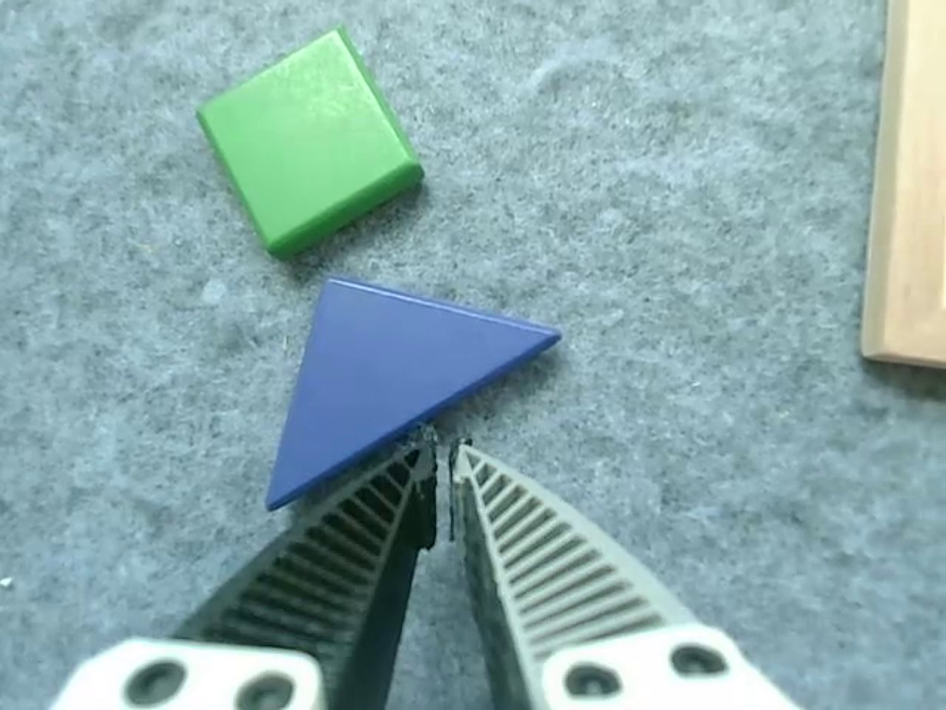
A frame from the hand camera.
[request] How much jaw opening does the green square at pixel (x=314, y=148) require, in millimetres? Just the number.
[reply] 34
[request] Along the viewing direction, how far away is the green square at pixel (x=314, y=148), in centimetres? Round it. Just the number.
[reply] 13
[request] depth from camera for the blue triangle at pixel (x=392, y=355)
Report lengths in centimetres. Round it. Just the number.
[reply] 13
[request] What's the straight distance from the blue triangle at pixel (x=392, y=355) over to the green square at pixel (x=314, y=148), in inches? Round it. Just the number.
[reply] 2
